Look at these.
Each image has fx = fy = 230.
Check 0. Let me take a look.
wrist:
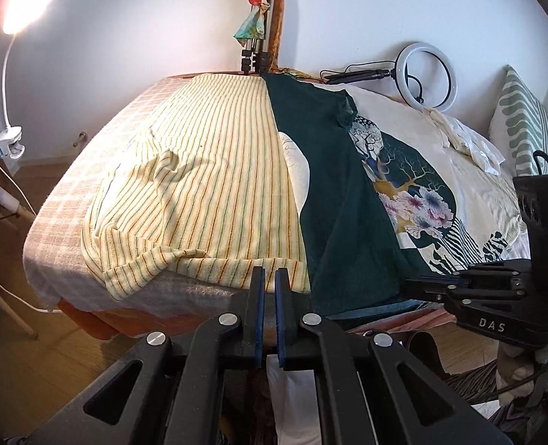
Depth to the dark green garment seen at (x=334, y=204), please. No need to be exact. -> 234 mm or so.
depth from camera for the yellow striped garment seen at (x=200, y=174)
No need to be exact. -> Close to 250 mm.
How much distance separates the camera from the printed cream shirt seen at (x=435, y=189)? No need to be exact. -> Roughly 286 mm.
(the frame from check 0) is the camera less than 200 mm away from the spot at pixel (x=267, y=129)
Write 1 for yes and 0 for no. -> 0
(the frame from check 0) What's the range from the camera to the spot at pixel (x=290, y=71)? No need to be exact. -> It's about 568 mm away.
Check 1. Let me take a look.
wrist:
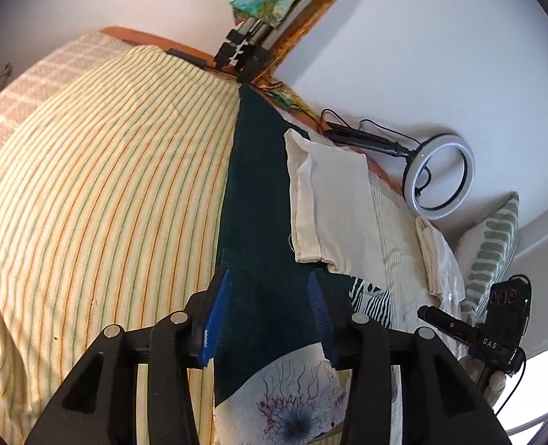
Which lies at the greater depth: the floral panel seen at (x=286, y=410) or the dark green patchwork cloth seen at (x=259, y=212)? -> the dark green patchwork cloth
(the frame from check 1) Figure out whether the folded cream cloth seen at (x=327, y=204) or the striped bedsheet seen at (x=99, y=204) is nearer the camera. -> The striped bedsheet is closest.
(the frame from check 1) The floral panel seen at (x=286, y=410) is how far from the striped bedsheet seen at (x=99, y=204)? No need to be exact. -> The distance is about 213 mm.
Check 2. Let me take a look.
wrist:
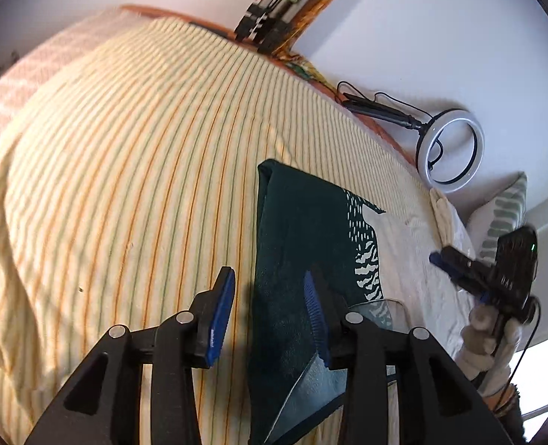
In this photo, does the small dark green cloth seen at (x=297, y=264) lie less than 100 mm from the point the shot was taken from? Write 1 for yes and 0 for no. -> 0
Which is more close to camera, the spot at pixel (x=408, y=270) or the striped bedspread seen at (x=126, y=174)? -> The striped bedspread seen at (x=126, y=174) is nearer.
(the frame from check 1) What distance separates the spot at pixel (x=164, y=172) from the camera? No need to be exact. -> It's 178 mm away.
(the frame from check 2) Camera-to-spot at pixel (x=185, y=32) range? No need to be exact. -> I'd estimate 219 mm.
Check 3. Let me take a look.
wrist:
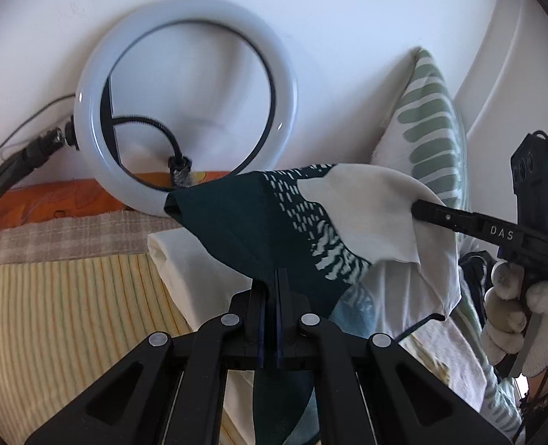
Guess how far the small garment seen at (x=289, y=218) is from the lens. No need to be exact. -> About 141 mm.
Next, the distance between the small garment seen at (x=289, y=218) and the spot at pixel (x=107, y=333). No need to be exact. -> 165 mm or so.
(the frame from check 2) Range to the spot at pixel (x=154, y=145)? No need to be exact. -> It's 146 mm away.
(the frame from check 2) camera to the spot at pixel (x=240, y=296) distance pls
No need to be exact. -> Approximately 139 mm.
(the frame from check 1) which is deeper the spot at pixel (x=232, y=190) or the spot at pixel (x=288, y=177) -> The spot at pixel (x=288, y=177), I'd say.
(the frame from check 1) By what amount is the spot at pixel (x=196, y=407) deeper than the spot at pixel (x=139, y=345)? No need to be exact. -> Something like 48 mm.
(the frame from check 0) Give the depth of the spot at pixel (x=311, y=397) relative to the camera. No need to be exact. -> The depth is 289 mm.
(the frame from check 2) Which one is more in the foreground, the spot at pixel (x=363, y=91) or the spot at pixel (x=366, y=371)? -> The closer one is the spot at pixel (x=366, y=371).
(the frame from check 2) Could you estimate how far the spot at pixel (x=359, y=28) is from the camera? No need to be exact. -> The depth is 289 mm.
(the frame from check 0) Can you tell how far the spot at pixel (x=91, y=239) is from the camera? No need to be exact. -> Approximately 180 mm.
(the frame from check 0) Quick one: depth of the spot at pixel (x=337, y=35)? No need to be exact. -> Its depth is about 481 mm.
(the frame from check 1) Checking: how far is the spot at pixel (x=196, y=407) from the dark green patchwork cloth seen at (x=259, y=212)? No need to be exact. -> It's about 175 mm.
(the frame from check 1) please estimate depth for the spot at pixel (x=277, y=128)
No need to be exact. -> Approximately 292 mm.
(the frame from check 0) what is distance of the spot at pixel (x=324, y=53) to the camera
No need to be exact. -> 531 mm from the camera.
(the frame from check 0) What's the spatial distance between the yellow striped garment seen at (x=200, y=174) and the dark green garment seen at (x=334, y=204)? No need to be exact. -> I'd say 153 mm.
